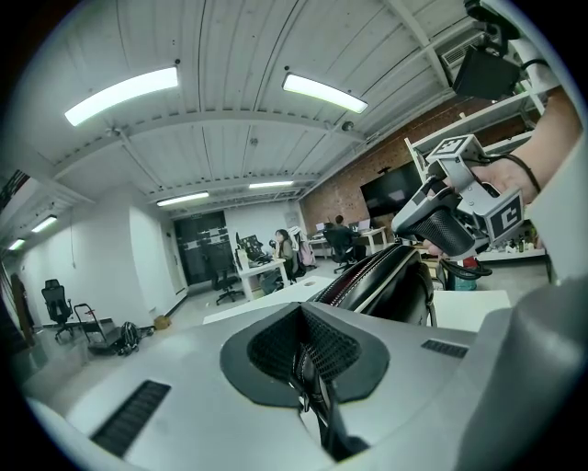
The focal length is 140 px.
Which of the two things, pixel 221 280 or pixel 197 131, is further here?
pixel 221 280

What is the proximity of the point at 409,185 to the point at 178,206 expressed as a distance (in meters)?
4.872

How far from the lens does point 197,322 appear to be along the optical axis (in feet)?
5.639

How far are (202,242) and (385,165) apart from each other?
4.803 meters

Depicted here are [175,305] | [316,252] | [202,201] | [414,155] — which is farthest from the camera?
[316,252]

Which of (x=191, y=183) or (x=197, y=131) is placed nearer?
(x=197, y=131)

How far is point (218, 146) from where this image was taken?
181.6 cm

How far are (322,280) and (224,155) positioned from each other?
258.7 cm

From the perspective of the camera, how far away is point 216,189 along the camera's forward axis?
2.764 meters

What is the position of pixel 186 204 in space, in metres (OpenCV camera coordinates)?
(-2.851, -0.851, 3.073)

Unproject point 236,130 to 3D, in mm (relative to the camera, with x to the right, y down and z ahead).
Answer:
(-841, -1539, 1621)

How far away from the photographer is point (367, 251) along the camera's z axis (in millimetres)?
2943

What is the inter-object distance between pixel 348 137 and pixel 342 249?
207.1 cm

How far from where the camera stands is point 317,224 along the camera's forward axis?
418.2 centimetres

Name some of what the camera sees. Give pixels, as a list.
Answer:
- bag people (279,246)
- white table (469,306)
- black bag (391,280)

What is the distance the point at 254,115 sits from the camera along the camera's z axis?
1370 mm

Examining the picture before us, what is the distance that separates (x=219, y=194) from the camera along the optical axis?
3.330m

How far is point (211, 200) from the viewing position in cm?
327.2
